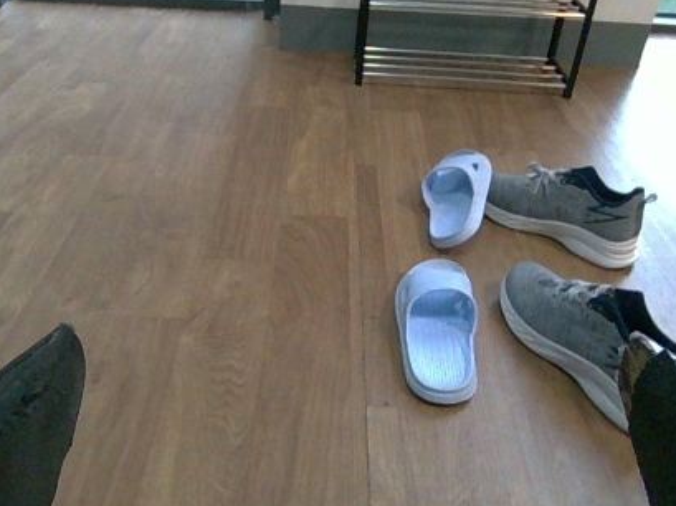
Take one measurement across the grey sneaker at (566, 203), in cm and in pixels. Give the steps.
Real size ≈ 22.5 cm
Opposite edges: (494, 173), (639, 234)
Apparent size = √((639 − 494)² + (234 − 173)²) = 157 px
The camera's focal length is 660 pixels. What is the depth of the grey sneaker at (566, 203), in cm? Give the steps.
Distance = focal length × real size / apparent size = 660 × 22.5 / 157 = 94.6 cm
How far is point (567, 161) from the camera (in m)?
1.211
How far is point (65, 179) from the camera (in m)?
1.142
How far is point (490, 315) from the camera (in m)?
0.851
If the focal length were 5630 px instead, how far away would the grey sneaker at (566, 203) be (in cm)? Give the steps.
Distance = focal length × real size / apparent size = 5630 × 22.5 / 157 = 806.8 cm
